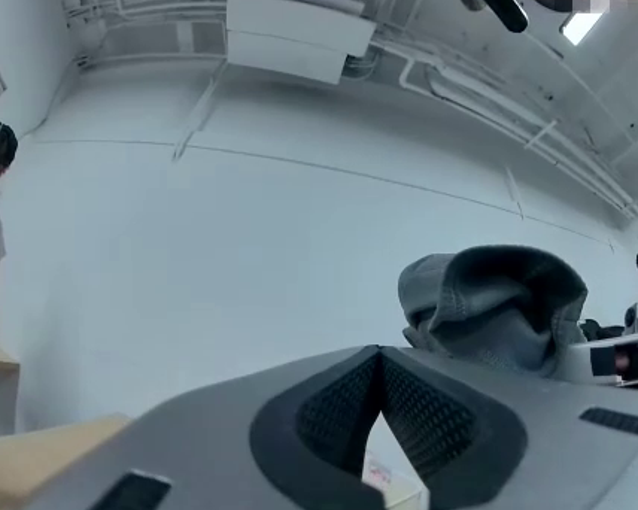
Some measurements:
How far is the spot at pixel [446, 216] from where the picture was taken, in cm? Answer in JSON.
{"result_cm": 132.3}
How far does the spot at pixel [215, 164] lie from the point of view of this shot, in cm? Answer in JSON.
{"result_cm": 126.4}
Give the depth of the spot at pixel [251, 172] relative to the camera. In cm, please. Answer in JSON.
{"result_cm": 127.3}
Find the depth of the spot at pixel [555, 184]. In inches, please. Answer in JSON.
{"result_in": 71.5}
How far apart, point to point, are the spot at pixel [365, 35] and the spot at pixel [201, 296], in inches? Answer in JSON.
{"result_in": 70.6}
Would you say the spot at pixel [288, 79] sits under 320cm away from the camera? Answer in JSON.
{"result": true}
